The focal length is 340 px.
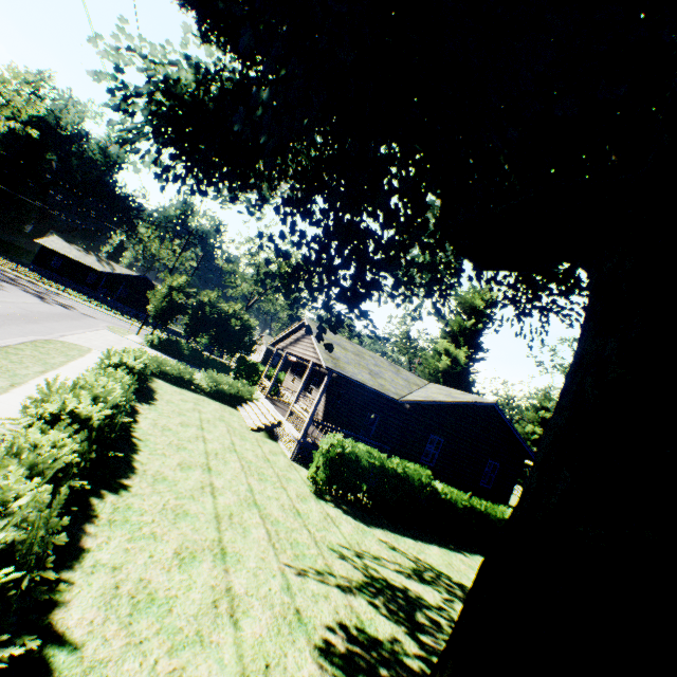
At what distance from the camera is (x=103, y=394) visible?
8.51m

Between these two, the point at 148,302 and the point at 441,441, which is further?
the point at 148,302

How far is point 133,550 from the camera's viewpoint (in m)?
5.86

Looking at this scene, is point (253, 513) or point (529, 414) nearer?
point (253, 513)

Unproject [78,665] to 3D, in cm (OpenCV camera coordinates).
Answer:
(-293, 369, 381)

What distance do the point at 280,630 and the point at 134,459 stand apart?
584 centimetres

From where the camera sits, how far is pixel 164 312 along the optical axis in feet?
102

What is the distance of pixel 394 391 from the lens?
17.4m

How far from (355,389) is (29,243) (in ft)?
313

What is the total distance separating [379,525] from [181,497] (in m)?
7.29

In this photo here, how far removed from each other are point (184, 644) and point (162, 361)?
1762 centimetres

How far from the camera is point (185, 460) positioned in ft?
33.9

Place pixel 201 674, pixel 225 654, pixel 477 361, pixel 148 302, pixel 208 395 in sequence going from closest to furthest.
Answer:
pixel 201 674, pixel 225 654, pixel 208 395, pixel 477 361, pixel 148 302

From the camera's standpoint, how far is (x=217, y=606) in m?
5.48

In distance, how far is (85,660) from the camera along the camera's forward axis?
3.89m

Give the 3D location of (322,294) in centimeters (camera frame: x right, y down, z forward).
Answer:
(-31, -83, 641)

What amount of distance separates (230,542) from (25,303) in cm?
2675

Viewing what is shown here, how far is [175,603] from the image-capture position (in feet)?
17.0

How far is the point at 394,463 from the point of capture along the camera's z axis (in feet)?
43.8

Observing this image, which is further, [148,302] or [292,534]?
[148,302]

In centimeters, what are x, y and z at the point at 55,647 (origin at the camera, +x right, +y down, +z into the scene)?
(-325, 355, 388)

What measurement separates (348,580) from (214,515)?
11.5 ft

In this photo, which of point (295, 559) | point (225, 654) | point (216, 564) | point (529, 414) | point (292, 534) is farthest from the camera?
point (529, 414)
